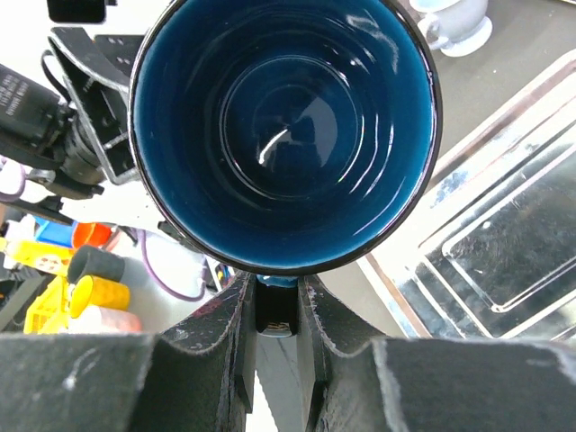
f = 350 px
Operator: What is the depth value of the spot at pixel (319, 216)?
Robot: 13.9 cm.
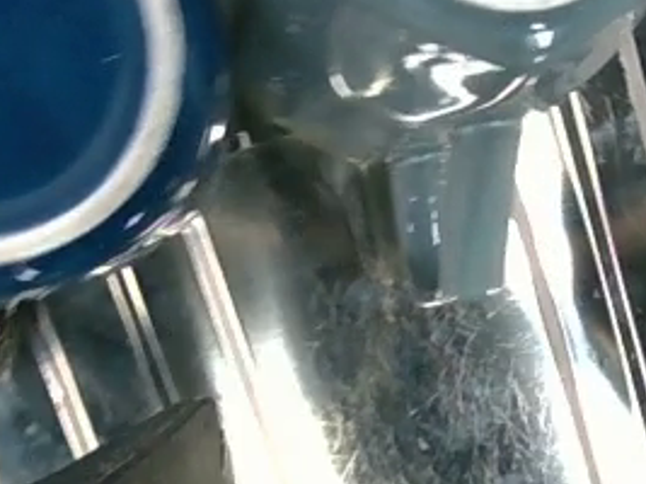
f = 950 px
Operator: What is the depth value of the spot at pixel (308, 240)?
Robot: 25.3 cm.
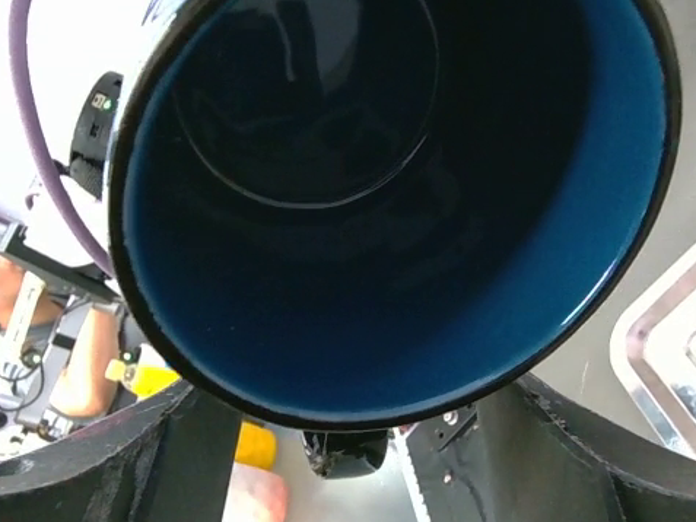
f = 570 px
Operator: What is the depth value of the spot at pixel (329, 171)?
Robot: 14.4 cm.
